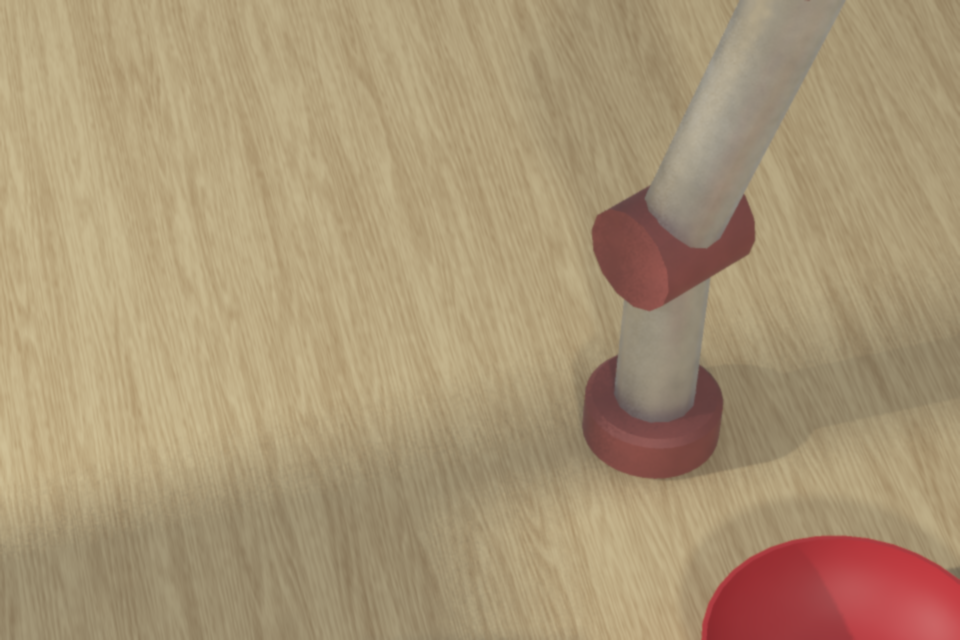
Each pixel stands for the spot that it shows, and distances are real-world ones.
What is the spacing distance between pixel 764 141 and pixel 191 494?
1.392 feet

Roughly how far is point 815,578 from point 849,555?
0.02 m

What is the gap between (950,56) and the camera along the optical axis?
2105 mm

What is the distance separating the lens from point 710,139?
5.235ft

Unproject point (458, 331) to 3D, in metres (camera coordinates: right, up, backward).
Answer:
(-0.014, -0.007, -1.880)

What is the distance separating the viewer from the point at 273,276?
1910 millimetres

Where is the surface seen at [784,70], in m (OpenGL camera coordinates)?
(0.160, 0.131, -1.537)

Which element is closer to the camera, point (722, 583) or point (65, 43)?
point (722, 583)

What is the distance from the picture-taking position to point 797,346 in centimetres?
188.4

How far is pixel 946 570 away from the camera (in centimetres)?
168.3

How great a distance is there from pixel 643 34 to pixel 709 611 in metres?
0.59

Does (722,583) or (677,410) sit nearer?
(722,583)

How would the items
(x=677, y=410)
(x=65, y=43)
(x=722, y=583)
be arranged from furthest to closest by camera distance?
1. (x=65, y=43)
2. (x=677, y=410)
3. (x=722, y=583)

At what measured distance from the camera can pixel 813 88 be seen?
207.3cm

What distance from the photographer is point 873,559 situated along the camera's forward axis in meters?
1.70

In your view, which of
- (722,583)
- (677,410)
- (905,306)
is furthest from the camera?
(905,306)

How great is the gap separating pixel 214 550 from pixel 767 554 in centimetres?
32.8

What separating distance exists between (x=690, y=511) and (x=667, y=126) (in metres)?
0.36

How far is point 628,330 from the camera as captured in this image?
1.74 meters

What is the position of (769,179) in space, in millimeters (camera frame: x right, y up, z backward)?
(198, 96, -2000)

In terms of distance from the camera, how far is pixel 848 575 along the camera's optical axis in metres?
1.71

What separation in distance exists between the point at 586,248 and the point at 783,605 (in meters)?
0.34

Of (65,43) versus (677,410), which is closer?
(677,410)
